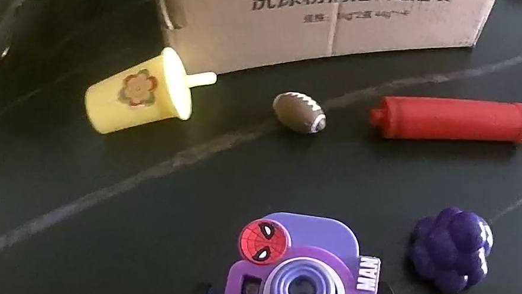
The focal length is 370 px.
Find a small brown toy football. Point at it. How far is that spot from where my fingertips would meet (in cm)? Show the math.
Where the fingertips would meet: at (289, 293), depth ≈ 13.1 cm
Small brown toy football: at (297, 110), depth ≈ 19.0 cm
Ahead = object depth - fingertip depth = 19.0 - 13.1 = 5.9 cm
Right of the fingertips ≈ 0.4 cm
Down from the fingertips ≈ -8.1 cm
Total distance = sqrt(ahead^2 + right^2 + down^2) = sqrt(5.9^2 + 0.4^2 + (-8.1)^2) = 10.0 cm
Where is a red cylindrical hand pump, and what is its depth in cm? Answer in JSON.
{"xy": [402, 116], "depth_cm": 18.5}
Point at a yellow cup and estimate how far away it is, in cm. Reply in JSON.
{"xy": [149, 91], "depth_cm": 17.9}
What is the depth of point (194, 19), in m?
0.18
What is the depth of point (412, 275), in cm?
16.0
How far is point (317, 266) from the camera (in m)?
0.11
